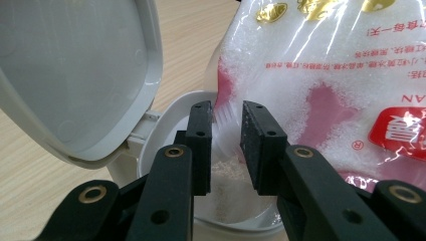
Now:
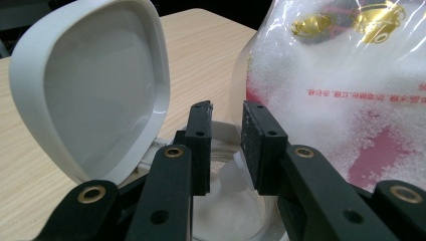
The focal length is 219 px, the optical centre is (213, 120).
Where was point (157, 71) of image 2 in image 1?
[147, 36]
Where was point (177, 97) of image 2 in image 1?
[175, 78]
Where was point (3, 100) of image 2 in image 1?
out of view
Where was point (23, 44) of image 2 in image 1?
out of view
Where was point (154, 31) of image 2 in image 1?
out of view
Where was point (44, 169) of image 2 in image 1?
[38, 152]
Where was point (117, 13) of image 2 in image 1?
out of view
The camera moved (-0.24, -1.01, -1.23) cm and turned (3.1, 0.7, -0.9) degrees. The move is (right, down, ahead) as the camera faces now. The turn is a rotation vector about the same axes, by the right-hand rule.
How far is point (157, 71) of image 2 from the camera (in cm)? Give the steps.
Same point in image 1: (147, 36)
Lens distortion: small
Without the rotation = (147, 36) rotated by (-3.1, -0.7, 0.9) degrees = (147, 48)
Disparity in y = 48 - 71 = -23 px
Pixels from centre = 48 - 120 = -72 px
Depth = (focal length * move down - pixels from centre * move ahead) / disparity = (219 * (-1.01) - (-72) * (-1.23)) / (-23) = (-221.19 - 88.56) / (-23) = -309.75 / (-23) = 13.5 cm
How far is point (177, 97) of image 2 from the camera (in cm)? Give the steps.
Same point in image 1: (175, 78)
Lens distortion: small
Without the rotation = (175, 78) rotated by (-3.1, -0.7, 0.9) degrees = (173, 89)
Disparity in y = 89 - 97 = -8 px, too small to triangulate
Depth by eye: about 32.0 cm
